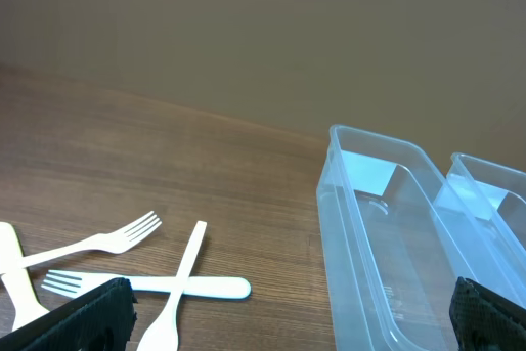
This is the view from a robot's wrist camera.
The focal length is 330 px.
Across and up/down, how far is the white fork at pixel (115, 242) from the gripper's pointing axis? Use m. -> 0.164 m to the left and 0.114 m down.
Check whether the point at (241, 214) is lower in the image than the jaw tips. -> No.
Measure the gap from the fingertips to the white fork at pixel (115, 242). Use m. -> 0.264 m.
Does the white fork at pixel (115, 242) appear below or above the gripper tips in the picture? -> Above.
